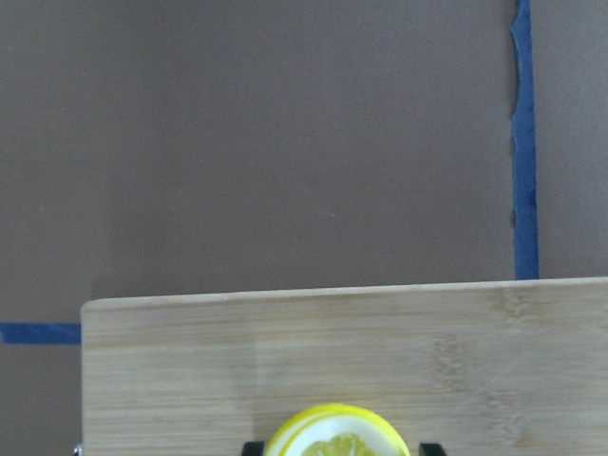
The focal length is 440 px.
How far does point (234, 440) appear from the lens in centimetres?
18.4

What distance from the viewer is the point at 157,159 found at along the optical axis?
215mm

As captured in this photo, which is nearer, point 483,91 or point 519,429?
point 519,429

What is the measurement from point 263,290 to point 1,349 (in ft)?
0.43

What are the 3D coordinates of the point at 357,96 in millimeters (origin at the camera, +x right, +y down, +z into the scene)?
(25, -62, 210)

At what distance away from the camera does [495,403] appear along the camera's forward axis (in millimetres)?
179

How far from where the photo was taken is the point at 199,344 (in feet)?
0.61

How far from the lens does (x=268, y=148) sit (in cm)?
21.1

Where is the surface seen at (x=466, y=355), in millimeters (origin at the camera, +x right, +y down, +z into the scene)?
(67, 53, 181)

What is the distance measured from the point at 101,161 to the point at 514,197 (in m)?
0.20

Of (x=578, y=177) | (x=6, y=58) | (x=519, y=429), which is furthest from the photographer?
(x=6, y=58)

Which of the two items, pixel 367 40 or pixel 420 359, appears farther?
pixel 367 40

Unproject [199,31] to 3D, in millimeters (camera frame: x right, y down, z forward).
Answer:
(-52, -96, 217)

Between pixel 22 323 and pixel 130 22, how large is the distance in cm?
15.8

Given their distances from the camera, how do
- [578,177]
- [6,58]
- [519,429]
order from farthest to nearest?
[6,58], [578,177], [519,429]

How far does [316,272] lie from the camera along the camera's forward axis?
20.6cm

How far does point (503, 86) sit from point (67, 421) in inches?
10.21

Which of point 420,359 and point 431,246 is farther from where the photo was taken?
point 431,246

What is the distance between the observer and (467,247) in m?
0.20

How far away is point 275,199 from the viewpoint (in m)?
0.21

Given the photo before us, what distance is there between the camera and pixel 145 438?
0.19 meters

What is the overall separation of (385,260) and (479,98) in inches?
3.46

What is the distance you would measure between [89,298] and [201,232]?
0.208ft
